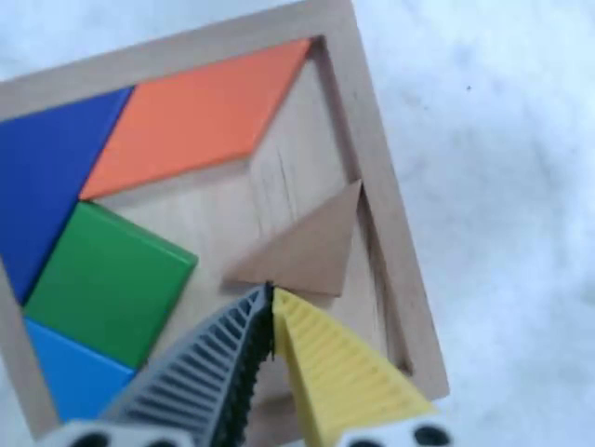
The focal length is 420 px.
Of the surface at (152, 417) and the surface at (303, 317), the surface at (303, 317) is lower.
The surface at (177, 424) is 5.7 centimetres above the tabletop.
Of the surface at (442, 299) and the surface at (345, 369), the surface at (345, 369) is higher.
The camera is 13.1 centimetres above the tabletop.
